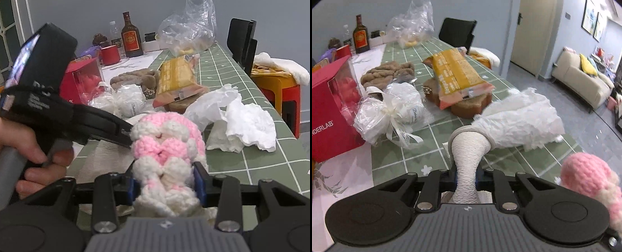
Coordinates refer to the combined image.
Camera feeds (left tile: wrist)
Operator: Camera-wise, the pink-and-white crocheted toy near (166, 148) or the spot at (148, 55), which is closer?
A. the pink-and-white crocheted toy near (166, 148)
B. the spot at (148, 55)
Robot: A
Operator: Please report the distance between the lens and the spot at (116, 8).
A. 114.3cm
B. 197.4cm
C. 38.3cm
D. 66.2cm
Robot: A
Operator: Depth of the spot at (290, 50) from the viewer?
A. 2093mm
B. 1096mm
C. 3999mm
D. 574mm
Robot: B
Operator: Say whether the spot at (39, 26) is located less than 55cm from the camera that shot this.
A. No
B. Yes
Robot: A
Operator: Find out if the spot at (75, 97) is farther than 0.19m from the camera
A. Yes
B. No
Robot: A
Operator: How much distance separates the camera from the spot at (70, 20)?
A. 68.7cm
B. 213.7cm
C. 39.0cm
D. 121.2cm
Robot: D
